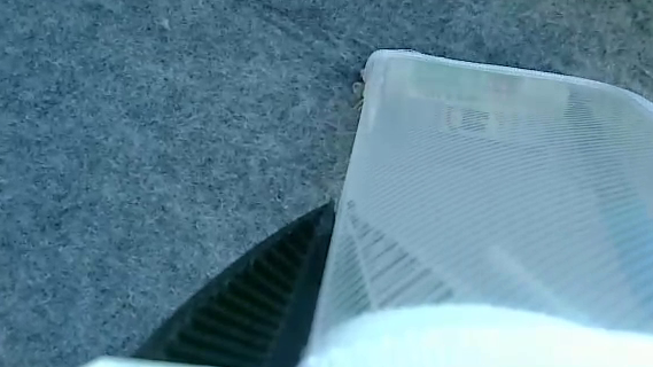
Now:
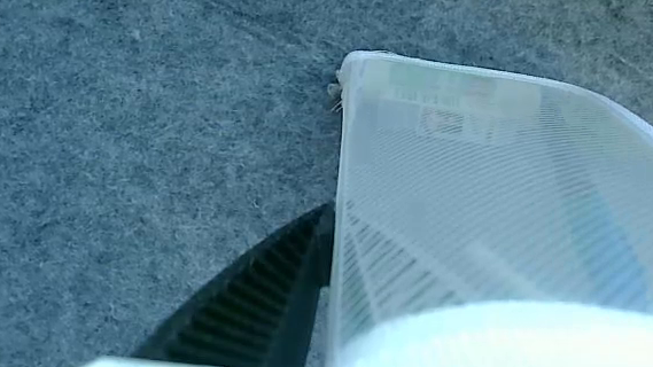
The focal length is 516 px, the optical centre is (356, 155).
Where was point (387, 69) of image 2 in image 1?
[411, 67]
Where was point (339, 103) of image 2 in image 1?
[361, 101]
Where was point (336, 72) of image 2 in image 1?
[362, 70]
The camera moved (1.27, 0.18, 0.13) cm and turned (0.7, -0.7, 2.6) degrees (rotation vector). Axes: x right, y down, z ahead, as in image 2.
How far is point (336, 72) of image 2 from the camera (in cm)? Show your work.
In image 1: (362, 70)
Lens distortion: small
Corrected for the turn = (362, 70) rotated by (-0.7, 0.7, -2.6) degrees = (365, 76)
Disparity in x = 365 - 336 = 29 px
Pixels from centre = 365 - 356 = 9 px
Depth = (focal length · move right - pixels from centre · move ahead) / disparity = (516 · 1.27 - 9 · 0.13) / 29 = (655.32 - 1.17) / 29 = 654.15 / 29 = 22.6 cm
